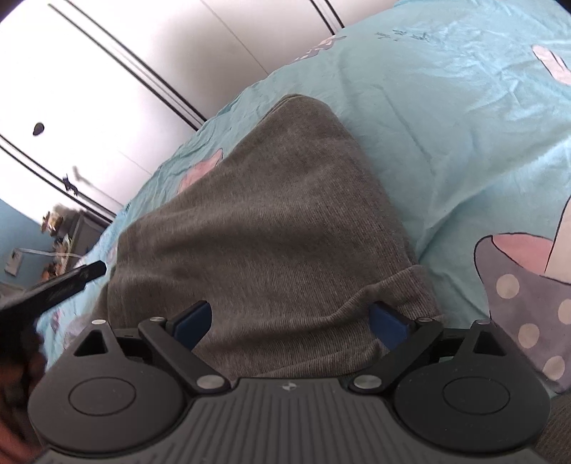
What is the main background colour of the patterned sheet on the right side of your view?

light blue

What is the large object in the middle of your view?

a folded piece of fabric

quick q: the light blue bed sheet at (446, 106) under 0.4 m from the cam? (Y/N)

Y.

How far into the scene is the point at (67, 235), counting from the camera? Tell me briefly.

Looks like 1.424 m.

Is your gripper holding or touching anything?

The gripper's dark fingers appear to be at the near edge of the folded grey cloth, but it isn't clear whether they are gripping it.

